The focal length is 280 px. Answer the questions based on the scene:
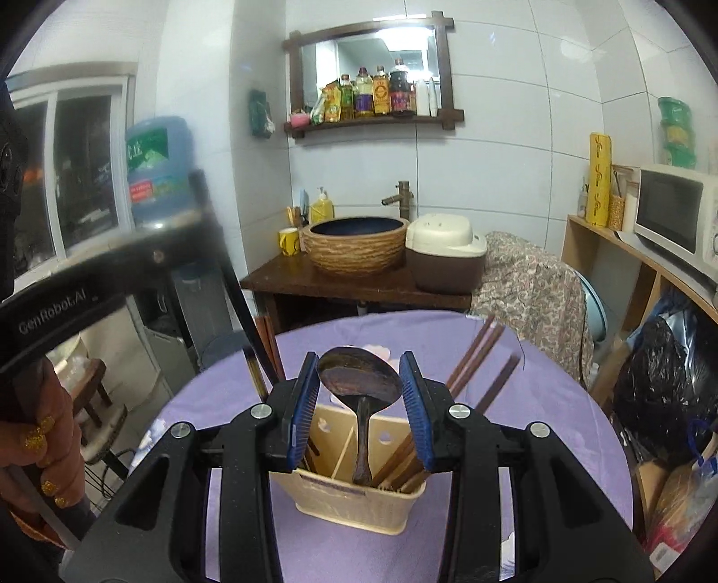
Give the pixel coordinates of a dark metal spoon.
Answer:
[359,379]

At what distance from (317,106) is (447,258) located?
84.3 centimetres

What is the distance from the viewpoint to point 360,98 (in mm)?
907

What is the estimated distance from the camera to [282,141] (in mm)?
1090

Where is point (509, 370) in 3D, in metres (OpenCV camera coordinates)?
(0.064, 0.035, 0.103)

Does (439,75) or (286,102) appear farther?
(286,102)

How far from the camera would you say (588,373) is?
694 mm

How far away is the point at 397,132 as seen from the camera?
1.009 meters

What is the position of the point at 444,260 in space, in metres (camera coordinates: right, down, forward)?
(0.217, -0.073, 0.683)

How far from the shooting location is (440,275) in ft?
2.345

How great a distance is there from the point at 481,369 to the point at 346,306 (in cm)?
86.2

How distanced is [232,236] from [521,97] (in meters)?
1.303

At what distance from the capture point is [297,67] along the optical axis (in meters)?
0.946

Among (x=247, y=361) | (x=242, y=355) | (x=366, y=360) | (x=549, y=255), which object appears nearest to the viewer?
(x=366, y=360)

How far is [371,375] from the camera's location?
0.357ft

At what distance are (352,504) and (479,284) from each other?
0.708 metres

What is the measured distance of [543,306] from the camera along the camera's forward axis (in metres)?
0.679

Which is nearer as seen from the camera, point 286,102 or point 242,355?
point 242,355
